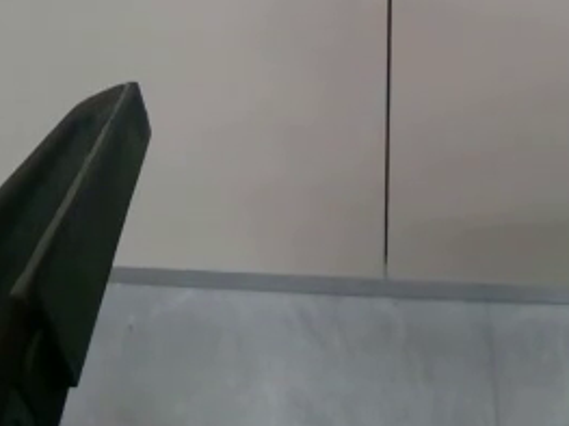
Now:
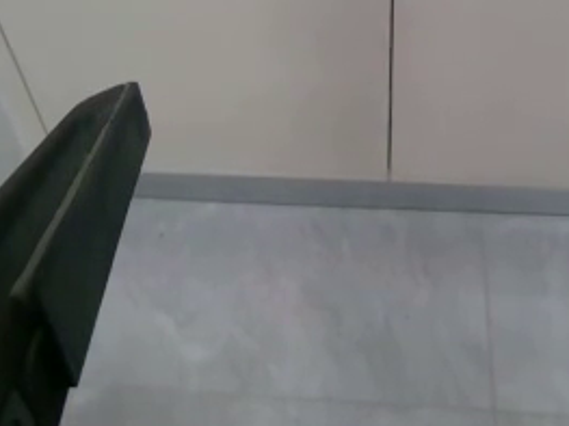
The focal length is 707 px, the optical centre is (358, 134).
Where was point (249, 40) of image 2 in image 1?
[220, 136]
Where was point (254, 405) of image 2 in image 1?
out of view
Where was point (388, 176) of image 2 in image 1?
[384, 273]
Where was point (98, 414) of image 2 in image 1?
out of view
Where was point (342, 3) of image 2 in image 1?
[329, 98]
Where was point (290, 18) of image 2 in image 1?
[268, 113]
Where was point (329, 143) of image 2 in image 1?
[317, 241]
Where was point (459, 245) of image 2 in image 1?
[465, 341]
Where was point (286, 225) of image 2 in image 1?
[271, 317]
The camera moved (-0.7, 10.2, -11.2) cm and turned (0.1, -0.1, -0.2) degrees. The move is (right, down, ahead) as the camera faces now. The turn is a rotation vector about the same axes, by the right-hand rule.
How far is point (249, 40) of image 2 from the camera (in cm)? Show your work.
In image 1: (220, 136)
Lens distortion: small
Without the rotation = (220, 136) rotated by (-0.1, 0.1, 0.2) degrees = (221, 137)
Disparity in y = 137 - 40 = 97 px
Pixels from centre = 137 - 134 = 3 px
Depth = (focal length · move down - pixels from centre · move ahead) / disparity = (707 · 10.2 - 3 · (-11.2)) / 97 = (7211.4 - (-33.6)) / 97 = 7245 / 97 = 74.7 cm
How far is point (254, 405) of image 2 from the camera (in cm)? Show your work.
In image 1: out of view, so can't triangulate
Depth ≈ 82.7 cm
